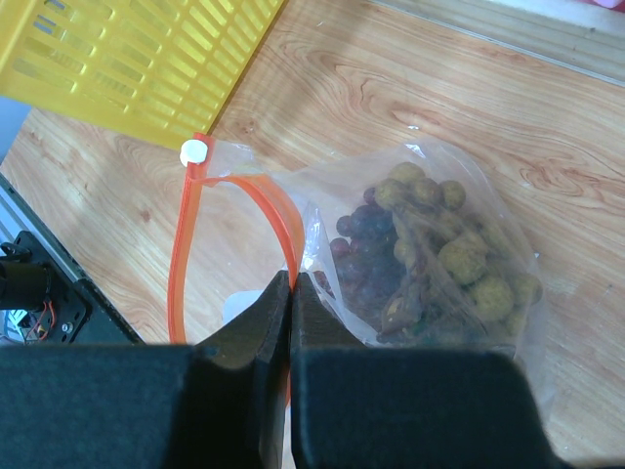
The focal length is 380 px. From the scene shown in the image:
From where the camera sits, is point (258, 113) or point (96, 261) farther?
point (96, 261)

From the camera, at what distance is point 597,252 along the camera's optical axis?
10.91 inches

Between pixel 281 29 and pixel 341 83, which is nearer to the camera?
pixel 341 83

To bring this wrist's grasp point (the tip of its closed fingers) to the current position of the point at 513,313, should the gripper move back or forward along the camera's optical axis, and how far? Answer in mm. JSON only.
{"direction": "forward", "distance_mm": 123}

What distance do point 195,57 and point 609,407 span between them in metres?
0.445

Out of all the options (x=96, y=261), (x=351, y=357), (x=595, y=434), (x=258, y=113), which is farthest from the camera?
(x=96, y=261)

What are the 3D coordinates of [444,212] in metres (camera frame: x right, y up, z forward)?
(0.106, 0.015, 0.298)

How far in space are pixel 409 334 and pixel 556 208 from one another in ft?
0.498

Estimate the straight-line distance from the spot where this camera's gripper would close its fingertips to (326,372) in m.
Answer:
0.118

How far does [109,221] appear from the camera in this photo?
0.497 meters

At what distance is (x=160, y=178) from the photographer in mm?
471

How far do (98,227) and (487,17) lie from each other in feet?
1.644

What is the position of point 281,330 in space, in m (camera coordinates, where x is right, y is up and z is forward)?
(-0.007, -0.024, 0.091)

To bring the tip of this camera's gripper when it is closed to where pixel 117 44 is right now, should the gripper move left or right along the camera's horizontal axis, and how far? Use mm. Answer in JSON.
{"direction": "left", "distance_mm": 147}

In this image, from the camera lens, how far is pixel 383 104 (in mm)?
365

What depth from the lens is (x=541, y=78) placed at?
0.311m

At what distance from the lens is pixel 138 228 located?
47.4 cm

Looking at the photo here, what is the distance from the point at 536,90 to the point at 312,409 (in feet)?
1.189

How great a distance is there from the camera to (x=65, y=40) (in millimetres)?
268

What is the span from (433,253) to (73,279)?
46.7 cm

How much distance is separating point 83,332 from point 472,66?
53.3cm

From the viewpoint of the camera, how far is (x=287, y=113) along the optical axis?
0.408m

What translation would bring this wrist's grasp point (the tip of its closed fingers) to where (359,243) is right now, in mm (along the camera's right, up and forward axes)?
(46, 10, 151)

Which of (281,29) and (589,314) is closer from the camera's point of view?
(589,314)

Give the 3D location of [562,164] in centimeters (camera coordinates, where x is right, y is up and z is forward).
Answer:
(19.8, 5.3, 29.5)

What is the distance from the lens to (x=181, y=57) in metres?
0.352

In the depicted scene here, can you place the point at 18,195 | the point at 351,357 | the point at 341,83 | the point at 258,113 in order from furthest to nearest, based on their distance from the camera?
the point at 18,195 → the point at 258,113 → the point at 341,83 → the point at 351,357
